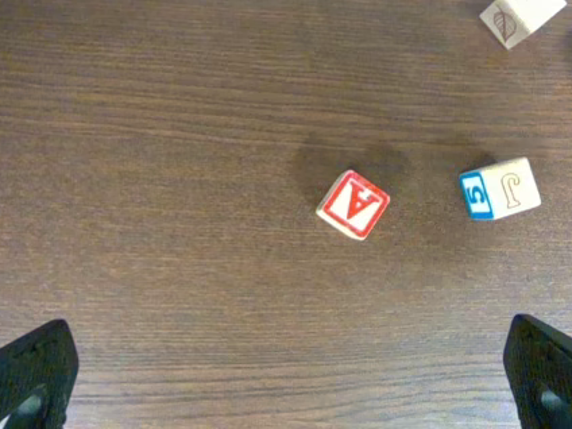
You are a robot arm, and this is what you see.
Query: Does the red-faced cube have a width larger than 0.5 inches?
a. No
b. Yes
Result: b
